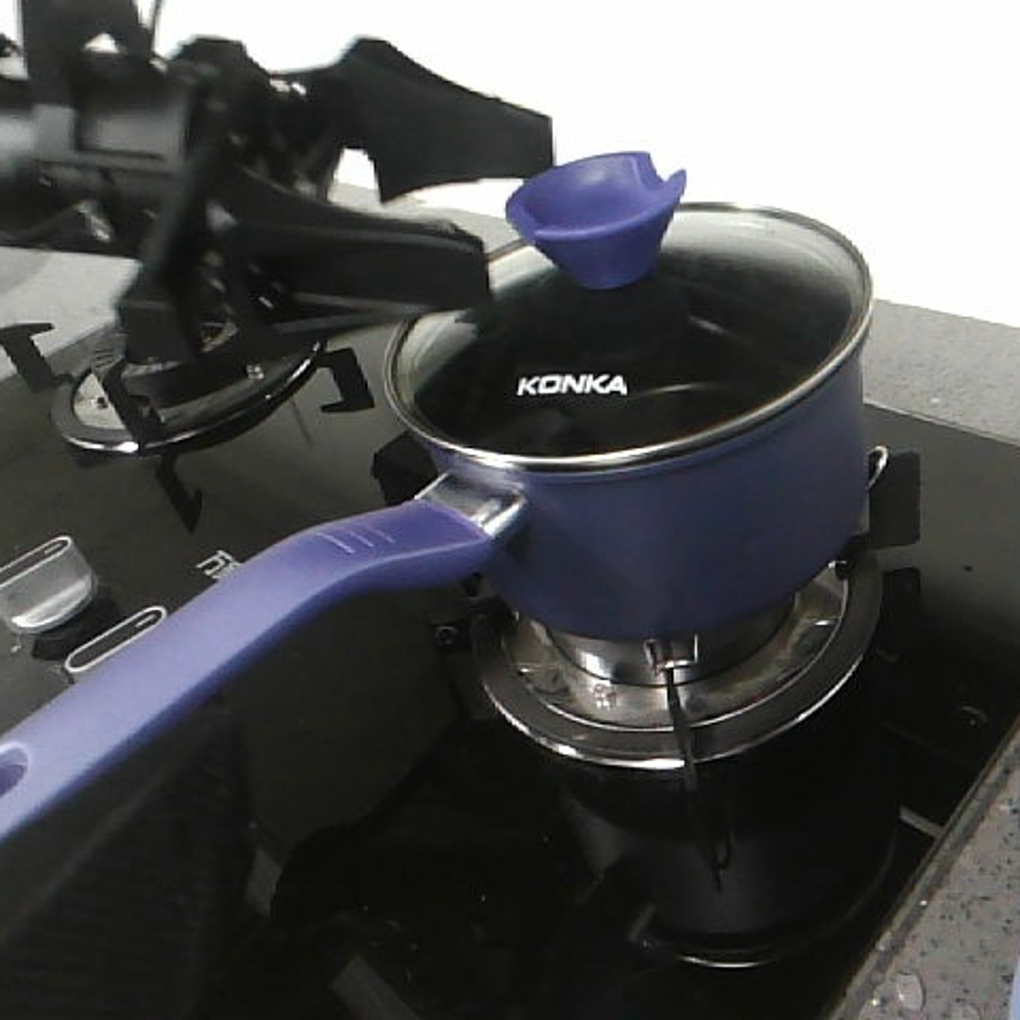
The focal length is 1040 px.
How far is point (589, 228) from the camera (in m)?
0.327
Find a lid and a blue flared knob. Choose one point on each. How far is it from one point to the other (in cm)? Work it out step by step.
Lid: pixel (566, 372), depth: about 33.2 cm
Blue flared knob: pixel (593, 213), depth: about 34.8 cm
Offset in the image plane: about 5.5 cm
Depth offset = 34.8 - 33.2 = 1.6 cm
Straight-line distance = sqrt(offset in the image plane^2 + depth offset^2) = sqrt(5.5^2 + 1.6^2) = 5.7 cm
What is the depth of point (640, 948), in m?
0.339
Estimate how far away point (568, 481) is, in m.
0.307
